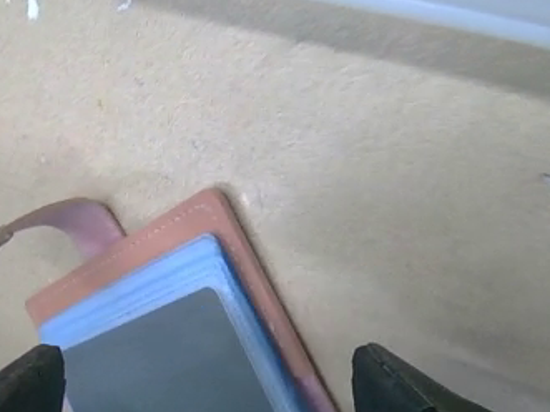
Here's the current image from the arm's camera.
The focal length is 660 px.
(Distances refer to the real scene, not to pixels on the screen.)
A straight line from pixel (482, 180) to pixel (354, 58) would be 39 millimeters long.
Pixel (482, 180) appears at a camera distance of 148 millimeters.
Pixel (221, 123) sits 177 millimeters from the camera.
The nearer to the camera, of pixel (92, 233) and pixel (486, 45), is pixel (486, 45).
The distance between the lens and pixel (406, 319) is 164 millimeters.
